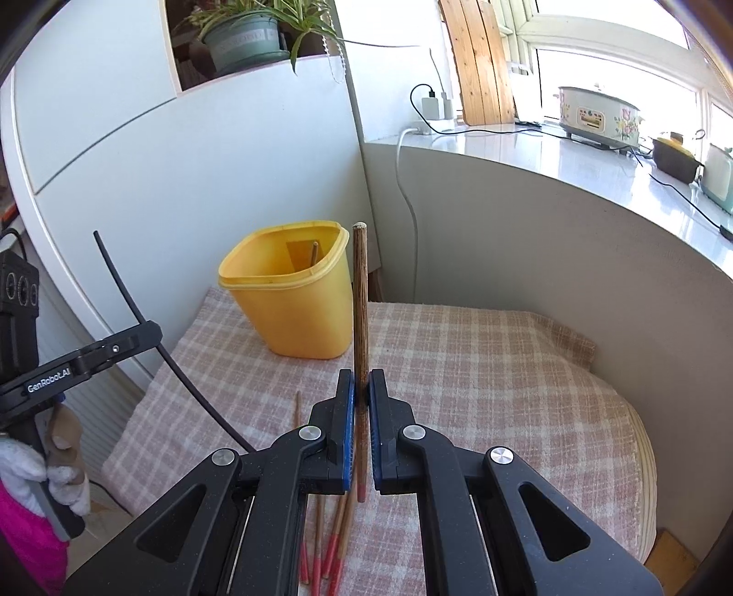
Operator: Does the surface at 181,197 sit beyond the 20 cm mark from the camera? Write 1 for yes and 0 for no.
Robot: 1
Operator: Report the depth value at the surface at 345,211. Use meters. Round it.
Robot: Around 0.58 m
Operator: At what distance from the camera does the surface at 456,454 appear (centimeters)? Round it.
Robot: Around 6 cm
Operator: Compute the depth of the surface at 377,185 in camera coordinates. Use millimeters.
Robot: Around 546 mm
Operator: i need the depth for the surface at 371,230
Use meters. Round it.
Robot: Around 0.65 m
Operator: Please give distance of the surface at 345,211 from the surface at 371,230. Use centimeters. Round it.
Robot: Around 9 cm
